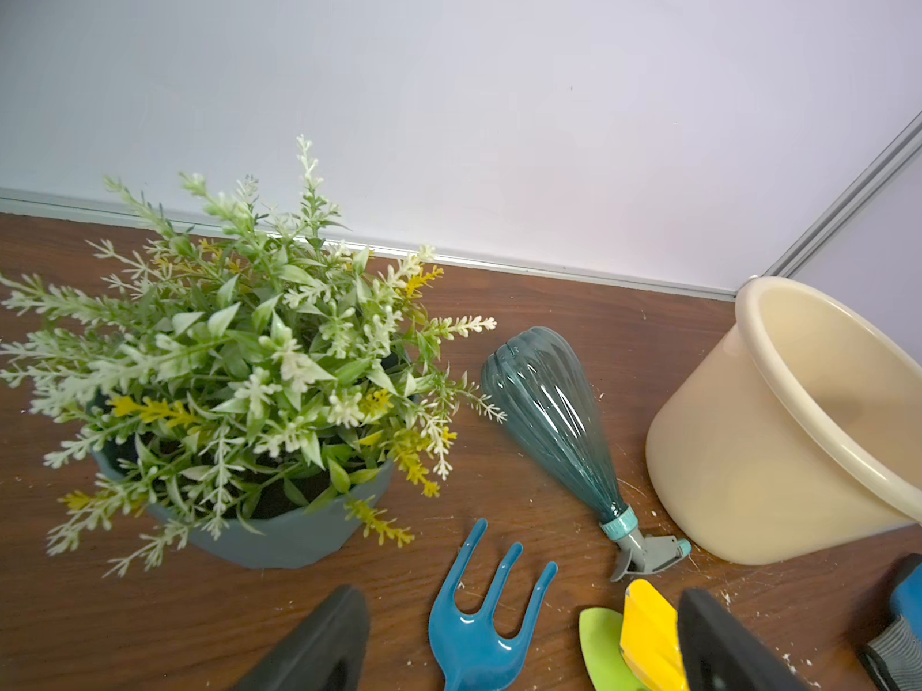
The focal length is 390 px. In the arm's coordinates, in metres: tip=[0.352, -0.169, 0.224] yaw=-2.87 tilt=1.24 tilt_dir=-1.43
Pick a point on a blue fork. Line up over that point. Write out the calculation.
Blue fork: at (480, 658)
Where the gripper would land: (400, 688)
Gap right in the image ~ 0.048 m
Gap up in the image ~ 0.016 m
Image right, in the arm's axes = (cos(yaw), sin(yaw)) = (cos(-2.87), sin(-2.87)) = (-0.963, -0.268)
Image up, in the arm's axes = (-sin(yaw), cos(yaw)) = (0.268, -0.963)
Move = gap right * image right + gap up * image up = 0.048 * (-0.963, -0.268) + 0.016 * (0.268, -0.963) = (-0.042, -0.028) m
New position = tip + move = (0.352, -0.169) + (-0.042, -0.028) = (0.310, -0.197) m
Length of the move = sqrt((-0.042)**2 + (-0.028)**2) = 0.050 m
Lined up already (within 0.02 m)? 0.050 >= 0.02, so no
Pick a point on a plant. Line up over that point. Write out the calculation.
Plant: at (253, 356)
Where the gripper would land: (400, 688)
Gap right in the image ~ -0.087 m
Gap up in the image ~ 0.066 m
Image right, in the arm's axes = (cos(yaw), sin(yaw)) = (cos(-2.87), sin(-2.87)) = (-0.963, -0.268)
Image up, in the arm's axes = (-sin(yaw), cos(yaw)) = (0.268, -0.963)
Move = gap right * image right + gap up * image up = -0.087 * (-0.963, -0.268) + 0.066 * (0.268, -0.963) = (0.101, -0.040) m
New position = tip + move = (0.352, -0.169) + (0.101, -0.040) = (0.453, -0.209) m
Length of the move = sqrt(0.101**2 + (-0.040)**2) = 0.109 m
Lined up already (within 0.02 m)? 0.109 >= 0.02, so no
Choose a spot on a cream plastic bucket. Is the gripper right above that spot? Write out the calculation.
Cream plastic bucket: at (811, 442)
Where the gripper would land: (400, 688)
Gap right in the image ~ 0.200 m
Gap up in the image ~ 0.100 m
Image right, in the arm's axes = (cos(yaw), sin(yaw)) = (cos(-2.87), sin(-2.87)) = (-0.963, -0.268)
Image up, in the arm's axes = (-sin(yaw), cos(yaw)) = (0.268, -0.963)
Move = gap right * image right + gap up * image up = 0.200 * (-0.963, -0.268) + 0.100 * (0.268, -0.963) = (-0.166, -0.150) m
New position = tip + move = (0.352, -0.169) + (-0.166, -0.150) = (0.186, -0.319) m
Length of the move = sqrt((-0.166)**2 + (-0.150)**2) = 0.224 m
Lined up (within 0.02 m)? 0.224 >= 0.02, so no
